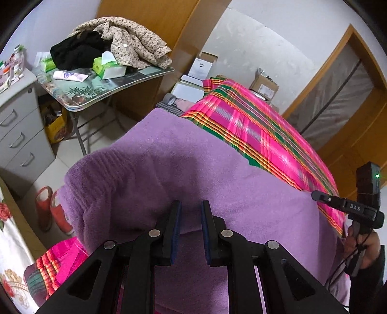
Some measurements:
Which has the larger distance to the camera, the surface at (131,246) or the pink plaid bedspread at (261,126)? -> The farther one is the pink plaid bedspread at (261,126).
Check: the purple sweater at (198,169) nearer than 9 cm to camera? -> no
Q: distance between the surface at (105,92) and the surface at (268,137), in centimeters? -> About 48.0 cm, straight-line.
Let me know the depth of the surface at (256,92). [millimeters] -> Looks like 1038 mm.
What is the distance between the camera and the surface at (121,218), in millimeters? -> 94 mm.
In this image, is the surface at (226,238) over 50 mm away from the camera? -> yes
